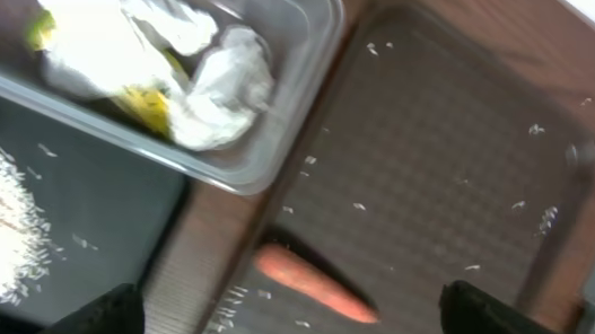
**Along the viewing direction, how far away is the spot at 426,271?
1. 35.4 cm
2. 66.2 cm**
1

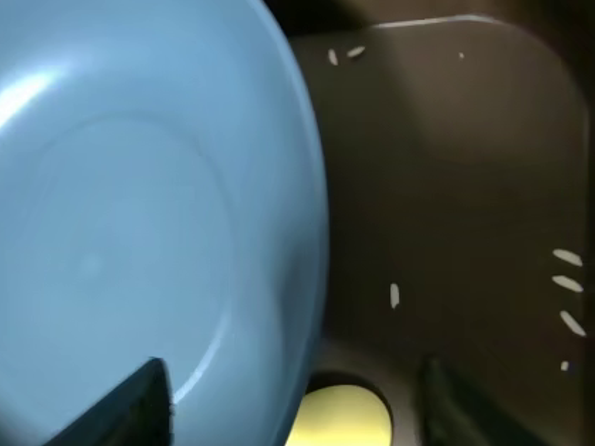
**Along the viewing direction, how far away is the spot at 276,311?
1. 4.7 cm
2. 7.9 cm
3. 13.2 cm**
3

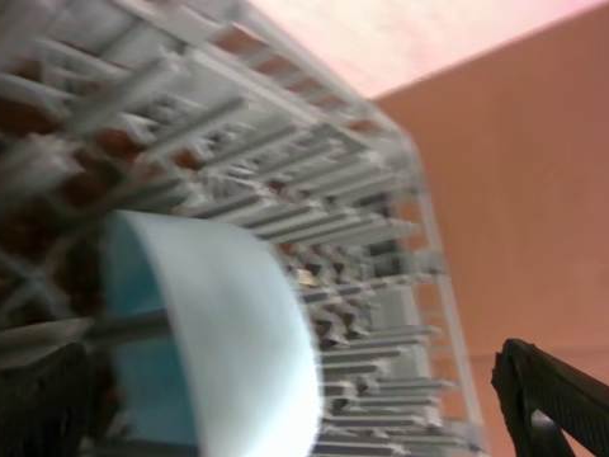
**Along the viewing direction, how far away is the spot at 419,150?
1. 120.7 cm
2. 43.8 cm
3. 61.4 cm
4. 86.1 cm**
3

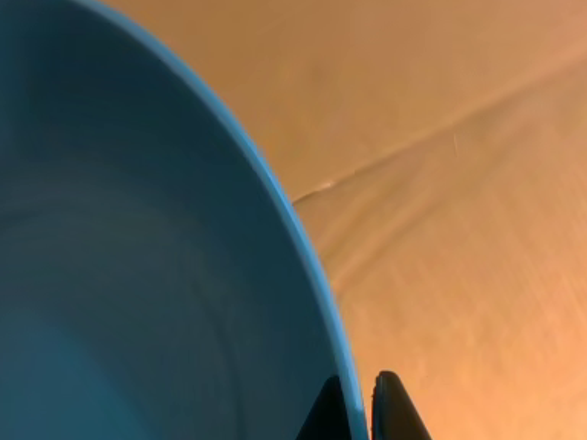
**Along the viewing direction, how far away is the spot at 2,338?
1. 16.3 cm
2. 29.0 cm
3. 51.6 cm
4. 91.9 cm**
1

